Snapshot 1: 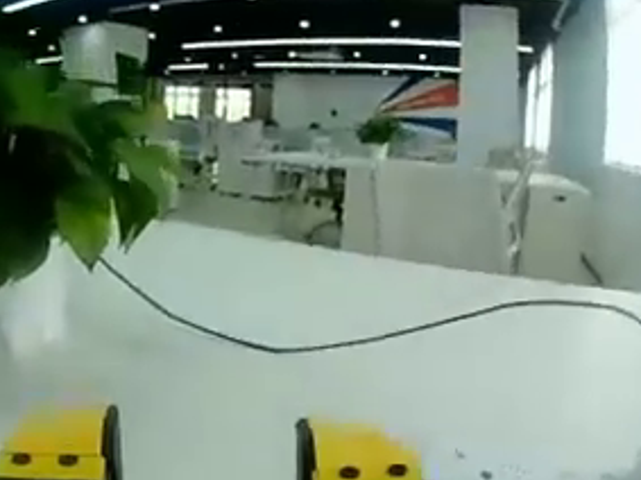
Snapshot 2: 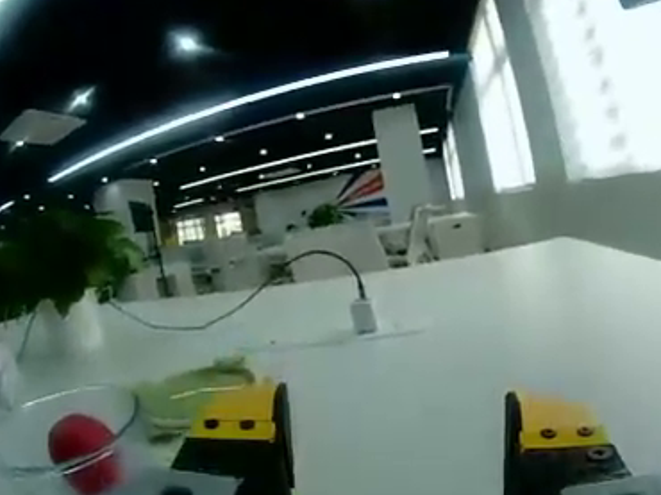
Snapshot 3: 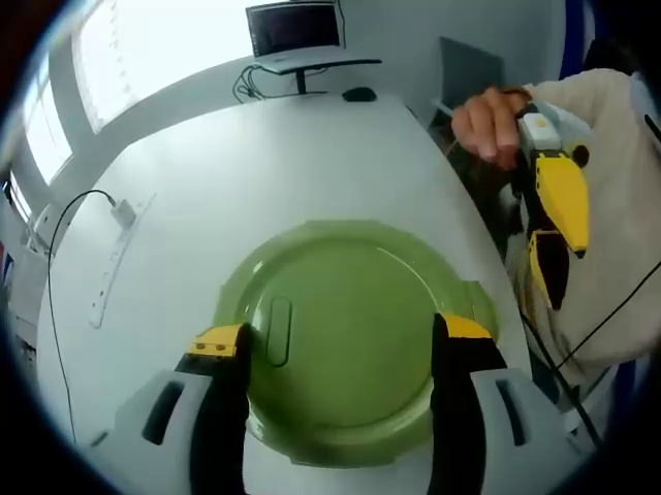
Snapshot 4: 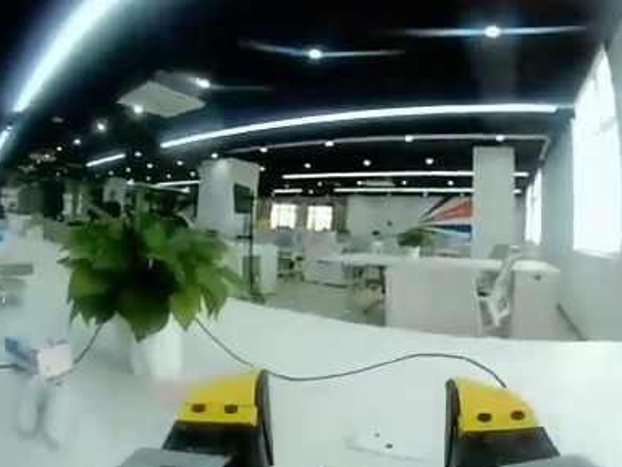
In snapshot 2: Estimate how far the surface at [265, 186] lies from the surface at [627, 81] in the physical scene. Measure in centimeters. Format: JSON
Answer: {"estimate_cm": 462.9}
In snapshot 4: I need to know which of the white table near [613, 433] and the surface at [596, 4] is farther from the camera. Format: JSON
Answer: {"estimate": "surface at [596, 4]"}
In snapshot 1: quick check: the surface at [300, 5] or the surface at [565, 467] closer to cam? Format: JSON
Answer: {"estimate": "surface at [565, 467]"}
